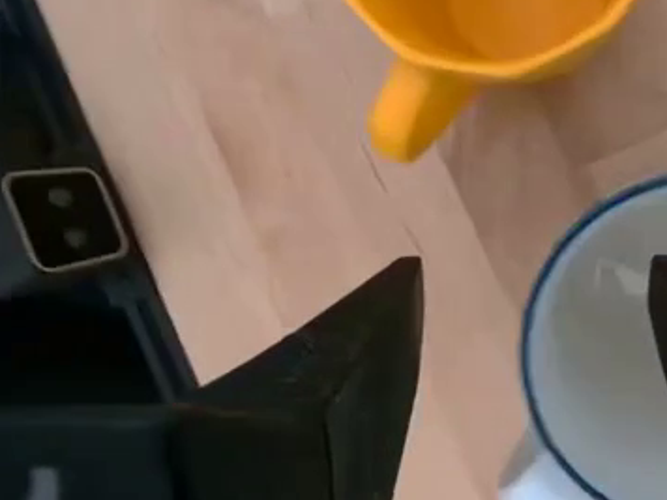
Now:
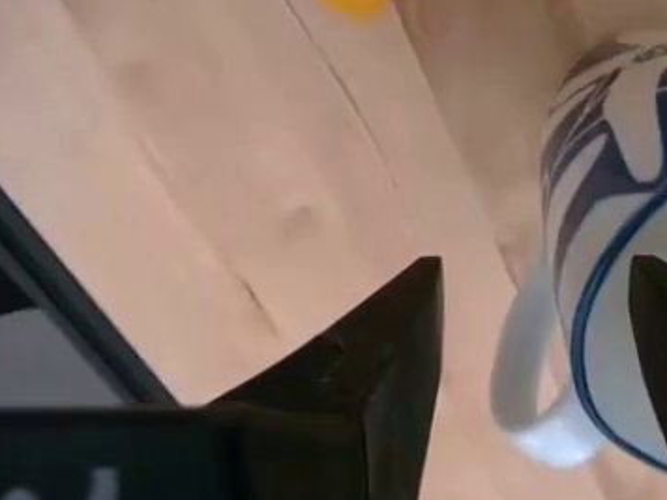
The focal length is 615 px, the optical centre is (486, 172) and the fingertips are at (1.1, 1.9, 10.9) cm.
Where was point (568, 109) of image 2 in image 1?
[571, 232]
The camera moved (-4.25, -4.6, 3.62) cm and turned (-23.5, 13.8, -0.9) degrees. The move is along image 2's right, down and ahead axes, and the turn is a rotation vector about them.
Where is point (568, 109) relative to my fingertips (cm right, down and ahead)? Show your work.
Same point in image 1: (571, 232)
Lens distortion: small
With the camera's turn undone = (571, 232) rotated by (23.5, -13.8, 0.9) degrees = (422, -28)
Parallax in x = 422 - 568 = -146 px
Pixels from centre = 422 - 486 = -64 px
Depth = (focal length * move right - pixels from centre * move ahead) / parallax = (615 * (-4.25) - (-64) * 3.62) / (-146) = (-2613.75 - (-231.68)) / (-146) = -2382.07 / (-146) = 16.3 cm
Right of the camera = (x - centre x) * depth / focal length = (568 - 486) * 16.3 / 615 = 2.2 cm
Down from the camera = (y - centre y) * depth / focal length = (109 - 172) * 16.3 / 615 = -1.7 cm
Offset = (right, down, depth) - fingertips = (2.2, -1.7, 16.3) - (1.1, 1.9, 10.9) = (1.1, -3.6, 5.4) cm
Between the fingers? no
